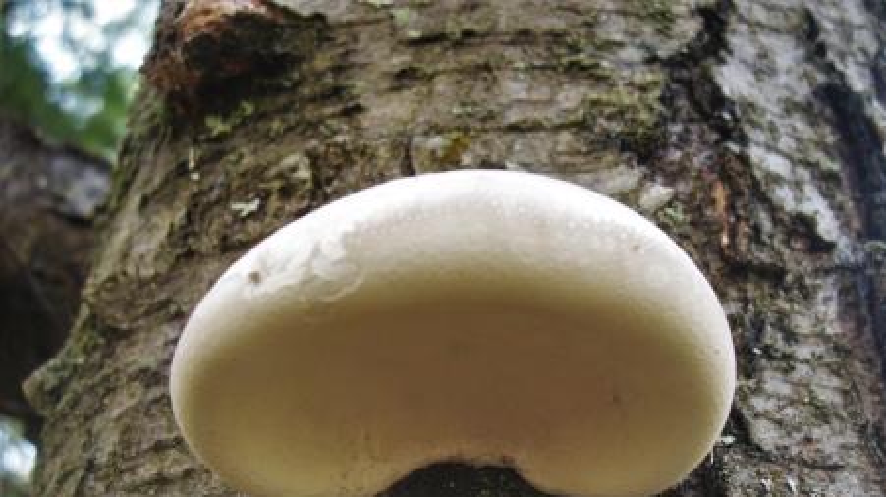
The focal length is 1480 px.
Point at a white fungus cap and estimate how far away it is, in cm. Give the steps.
Pixel: (458, 344)
Endpoints: (175, 360), (729, 332)
Apparent size = √((729 − 175)² + (360 − 332)²) = 555 px
True size ≈ 15.0 cm
Distance = focal length × true size ÷ apparent size = 1480 × 15.0 ÷ 555 = 40.0 cm
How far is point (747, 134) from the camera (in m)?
0.525
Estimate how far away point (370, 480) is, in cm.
44.4
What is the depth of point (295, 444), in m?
0.437
